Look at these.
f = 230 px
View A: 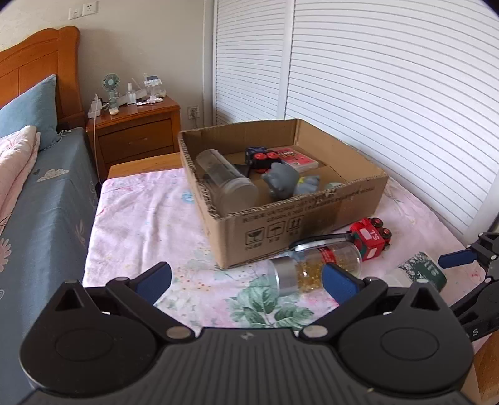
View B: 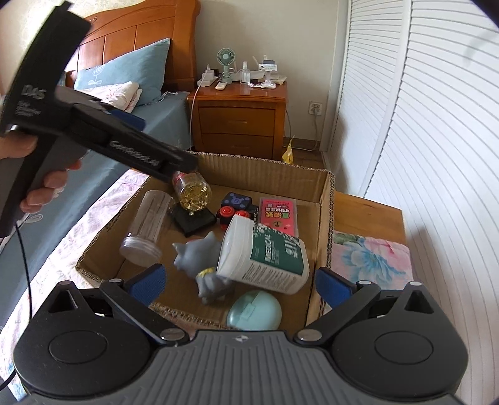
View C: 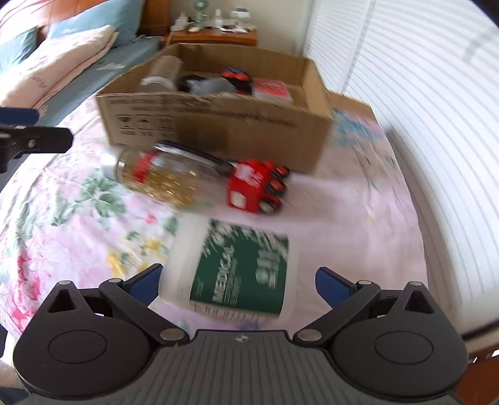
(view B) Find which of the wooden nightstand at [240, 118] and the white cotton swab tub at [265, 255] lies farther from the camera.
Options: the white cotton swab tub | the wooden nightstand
the wooden nightstand
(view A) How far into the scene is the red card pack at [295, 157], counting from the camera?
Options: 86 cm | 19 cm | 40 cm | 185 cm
40 cm
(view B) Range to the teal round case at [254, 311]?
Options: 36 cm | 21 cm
21 cm
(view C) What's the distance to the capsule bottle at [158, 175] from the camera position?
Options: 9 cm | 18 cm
18 cm
